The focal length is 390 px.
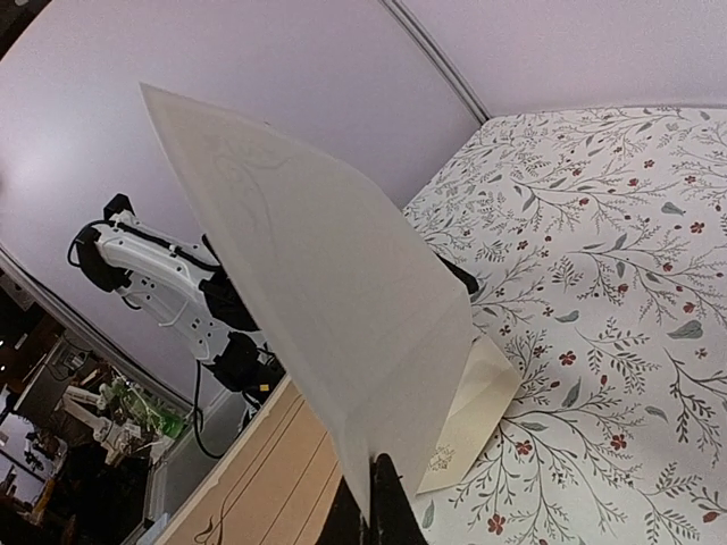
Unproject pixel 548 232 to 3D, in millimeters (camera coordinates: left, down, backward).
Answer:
(-241, -51, -470)

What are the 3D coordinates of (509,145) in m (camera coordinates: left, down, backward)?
(-0.283, -0.245, -0.700)

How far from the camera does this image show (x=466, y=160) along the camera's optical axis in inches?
31.24

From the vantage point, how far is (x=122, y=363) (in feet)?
2.462

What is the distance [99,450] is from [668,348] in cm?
414.6

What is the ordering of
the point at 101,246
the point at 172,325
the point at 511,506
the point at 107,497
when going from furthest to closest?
the point at 107,497 > the point at 172,325 > the point at 101,246 > the point at 511,506

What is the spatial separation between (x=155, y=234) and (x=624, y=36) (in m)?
0.714

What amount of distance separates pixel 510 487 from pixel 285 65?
82.4 cm

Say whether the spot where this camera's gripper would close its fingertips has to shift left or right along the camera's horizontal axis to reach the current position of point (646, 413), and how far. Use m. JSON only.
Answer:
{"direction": "right", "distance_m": 0.225}

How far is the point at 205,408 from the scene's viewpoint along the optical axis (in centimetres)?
86.0

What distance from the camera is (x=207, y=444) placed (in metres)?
0.737

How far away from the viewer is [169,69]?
2.139ft

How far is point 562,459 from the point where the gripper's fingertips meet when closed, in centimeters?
26.3

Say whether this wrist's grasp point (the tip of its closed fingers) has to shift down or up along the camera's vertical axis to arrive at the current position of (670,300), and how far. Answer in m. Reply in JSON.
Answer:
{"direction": "up", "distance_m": 0.025}

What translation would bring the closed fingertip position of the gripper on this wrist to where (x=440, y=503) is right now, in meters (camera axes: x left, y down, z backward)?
(-0.070, 0.170, -0.226)

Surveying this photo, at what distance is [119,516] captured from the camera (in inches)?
107.77

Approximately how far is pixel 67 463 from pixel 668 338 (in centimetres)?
434.5

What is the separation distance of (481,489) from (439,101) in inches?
33.03

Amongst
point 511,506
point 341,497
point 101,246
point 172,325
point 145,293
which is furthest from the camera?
point 172,325

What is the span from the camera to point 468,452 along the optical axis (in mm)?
327

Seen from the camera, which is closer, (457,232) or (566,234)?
(566,234)

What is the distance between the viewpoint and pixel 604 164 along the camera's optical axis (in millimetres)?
465

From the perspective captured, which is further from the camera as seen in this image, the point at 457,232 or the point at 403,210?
the point at 403,210

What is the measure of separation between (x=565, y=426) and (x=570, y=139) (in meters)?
0.486

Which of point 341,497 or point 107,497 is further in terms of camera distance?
point 107,497

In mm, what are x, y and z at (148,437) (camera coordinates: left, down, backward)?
(570, 439, -844)

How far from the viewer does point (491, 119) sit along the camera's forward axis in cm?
89.6
